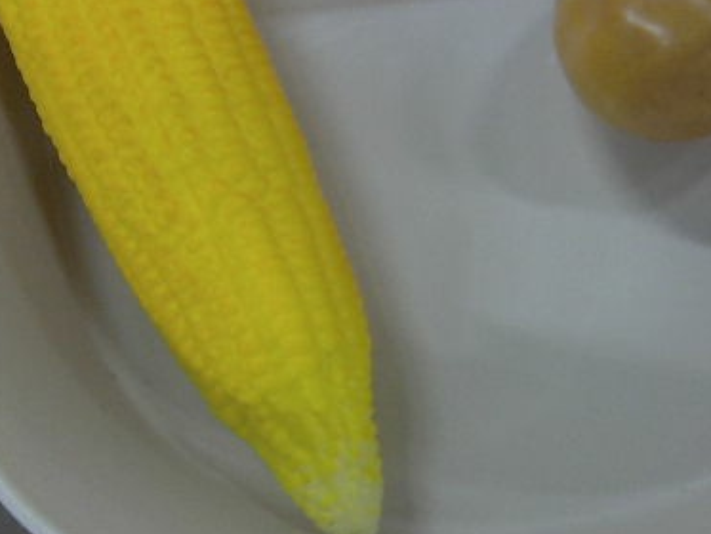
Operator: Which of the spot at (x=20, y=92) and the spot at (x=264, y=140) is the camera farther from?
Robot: spot at (x=20, y=92)
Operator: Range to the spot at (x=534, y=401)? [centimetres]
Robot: 20.6
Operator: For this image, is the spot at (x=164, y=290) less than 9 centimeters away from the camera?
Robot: No.
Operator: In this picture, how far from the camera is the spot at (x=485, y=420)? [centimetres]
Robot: 20.7
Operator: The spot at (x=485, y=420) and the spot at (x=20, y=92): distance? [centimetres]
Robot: 13.5
